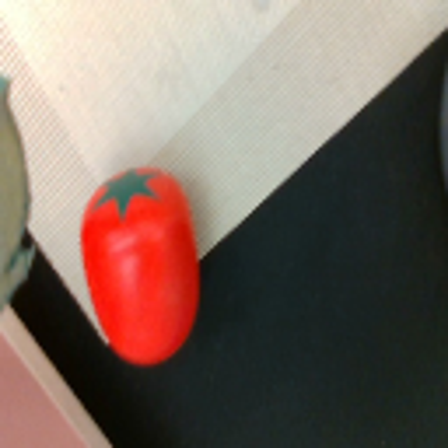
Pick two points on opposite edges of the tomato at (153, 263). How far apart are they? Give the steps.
Actual span ≈ 4.1 cm
Opposite edges: (89, 275), (193, 257)
Span in pixels = √((193 - 89)² + (275 - 257)²) = 106 px
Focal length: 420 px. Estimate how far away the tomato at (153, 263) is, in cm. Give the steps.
Distance = focal length × actual span / span in pixels = 420 × 4.1 / 106 = 16.2 cm
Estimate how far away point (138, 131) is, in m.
0.186
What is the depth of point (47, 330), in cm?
21.6
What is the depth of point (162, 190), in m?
0.169
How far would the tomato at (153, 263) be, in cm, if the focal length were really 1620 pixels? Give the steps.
Distance = focal length × actual span / span in pixels = 1620 × 4.1 / 106 = 62.7 cm
